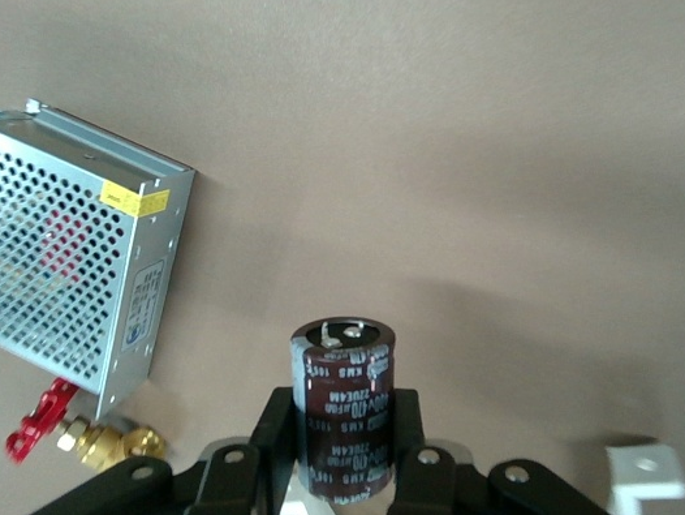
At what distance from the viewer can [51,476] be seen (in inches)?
13.60

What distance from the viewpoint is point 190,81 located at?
0.234 meters

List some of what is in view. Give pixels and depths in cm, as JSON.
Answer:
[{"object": "capacitor", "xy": [343, 410], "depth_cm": 13.9}, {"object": "perforated metal box", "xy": [52, 252], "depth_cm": 24.1}, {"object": "red handle", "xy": [43, 420], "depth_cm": 27.7}]

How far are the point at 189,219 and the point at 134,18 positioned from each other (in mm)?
95

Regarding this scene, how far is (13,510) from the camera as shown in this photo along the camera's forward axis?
36.7cm

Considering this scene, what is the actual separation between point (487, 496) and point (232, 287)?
0.585ft

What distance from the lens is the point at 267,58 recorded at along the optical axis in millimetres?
220

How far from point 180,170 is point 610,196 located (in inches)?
7.50

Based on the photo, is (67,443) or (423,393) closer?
(423,393)

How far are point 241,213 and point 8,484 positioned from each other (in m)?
0.274

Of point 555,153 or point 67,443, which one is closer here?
point 555,153

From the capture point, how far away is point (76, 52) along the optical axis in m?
0.247

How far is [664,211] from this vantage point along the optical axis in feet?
0.627

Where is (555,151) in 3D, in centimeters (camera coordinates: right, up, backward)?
(8.6, 4.2, -19.7)

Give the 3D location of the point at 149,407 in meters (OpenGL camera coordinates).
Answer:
(-0.112, -0.087, -0.302)

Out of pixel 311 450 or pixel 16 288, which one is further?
pixel 16 288

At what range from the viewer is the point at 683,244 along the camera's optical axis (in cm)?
19.3

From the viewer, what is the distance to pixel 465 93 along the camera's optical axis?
201 mm
